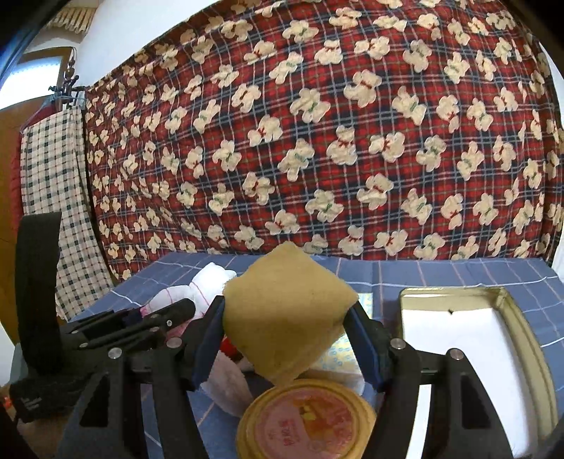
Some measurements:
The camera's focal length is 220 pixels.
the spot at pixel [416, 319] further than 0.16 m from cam Yes.
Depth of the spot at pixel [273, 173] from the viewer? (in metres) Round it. 0.44 m.
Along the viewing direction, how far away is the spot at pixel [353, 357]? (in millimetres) Roughly 179 mm.
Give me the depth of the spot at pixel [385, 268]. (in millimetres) The depth is 416 mm.
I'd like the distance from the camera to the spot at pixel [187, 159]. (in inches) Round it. Looks like 19 in.
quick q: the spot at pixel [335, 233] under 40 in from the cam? Yes.
